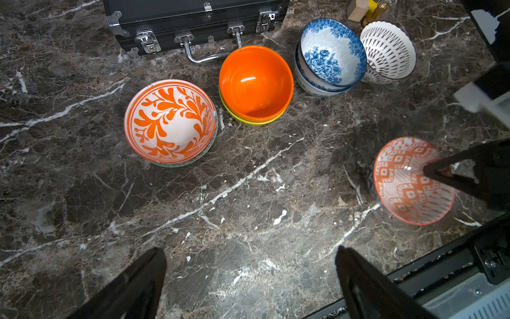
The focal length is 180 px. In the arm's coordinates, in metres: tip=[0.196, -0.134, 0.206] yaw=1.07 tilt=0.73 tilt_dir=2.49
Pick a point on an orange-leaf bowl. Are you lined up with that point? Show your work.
Orange-leaf bowl: pixel (169, 121)
Spot straight below the gripper: (234, 221)
Error right in the picture ~ -0.104 m
Error up in the picture ~ 0.139 m
Picture right, in the arm's axes = (cos(yaw), sin(yaw)) = (cos(1.07), sin(1.07)) = (0.480, 0.877)
Picture up, in the arm's axes = (-sin(yaw), cos(yaw)) = (-0.877, 0.480)
Move = error right * picture right + error up * picture up = -0.104 * (0.480, 0.877) + 0.139 * (-0.877, 0.480) = (-0.172, -0.024) m
Target = tip + move = (0.196, -0.134) + (-0.172, -0.024) = (0.024, -0.158) m
Distance to move = sqrt((-0.172)**2 + (-0.024)**2) = 0.174 m
Lined up (within 0.02 m)? 0.174 >= 0.02, so no
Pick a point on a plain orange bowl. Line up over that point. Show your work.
Plain orange bowl: pixel (255, 83)
Spot straight below the gripper: (234, 221)
Error right in the picture ~ 0.030 m
Error up in the picture ~ 0.208 m
Picture right, in the arm's axes = (cos(yaw), sin(yaw)) = (cos(1.07), sin(1.07)) = (0.480, 0.877)
Picture up, in the arm's axes = (-sin(yaw), cos(yaw)) = (-0.877, 0.480)
Move = error right * picture right + error up * picture up = 0.030 * (0.480, 0.877) + 0.208 * (-0.877, 0.480) = (-0.168, 0.126) m
Target = tip + move = (0.196, -0.134) + (-0.168, 0.126) = (0.028, -0.008) m
Distance to move = sqrt((-0.168)**2 + 0.126**2) = 0.210 m
Lined up before moving (within 0.02 m)? 0.210 >= 0.02, so no
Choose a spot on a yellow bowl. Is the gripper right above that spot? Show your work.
Yellow bowl: pixel (247, 122)
Spot straight below the gripper: (234, 221)
Error right in the picture ~ 0.015 m
Error up in the picture ~ 0.133 m
Picture right, in the arm's axes = (cos(yaw), sin(yaw)) = (cos(1.07), sin(1.07)) = (0.480, 0.877)
Picture up, in the arm's axes = (-sin(yaw), cos(yaw)) = (-0.877, 0.480)
Move = error right * picture right + error up * picture up = 0.015 * (0.480, 0.877) + 0.133 * (-0.877, 0.480) = (-0.109, 0.077) m
Target = tip + move = (0.196, -0.134) + (-0.109, 0.077) = (0.087, -0.057) m
Distance to move = sqrt((-0.109)**2 + 0.077**2) = 0.133 m
Lined up (within 0.02 m)? 0.133 >= 0.02, so no
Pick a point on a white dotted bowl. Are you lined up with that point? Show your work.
White dotted bowl: pixel (389, 52)
Spot straight below the gripper: (234, 221)
Error right in the picture ~ 0.294 m
Error up in the picture ~ 0.292 m
Picture right, in the arm's axes = (cos(yaw), sin(yaw)) = (cos(1.07), sin(1.07)) = (0.480, 0.877)
Picture up, in the arm's axes = (-sin(yaw), cos(yaw)) = (-0.877, 0.480)
Move = error right * picture right + error up * picture up = 0.294 * (0.480, 0.877) + 0.292 * (-0.877, 0.480) = (-0.115, 0.398) m
Target = tip + move = (0.196, -0.134) + (-0.115, 0.398) = (0.081, 0.264) m
Distance to move = sqrt((-0.115)**2 + 0.398**2) = 0.414 m
Lined up (within 0.02 m)? 0.414 >= 0.02, so no
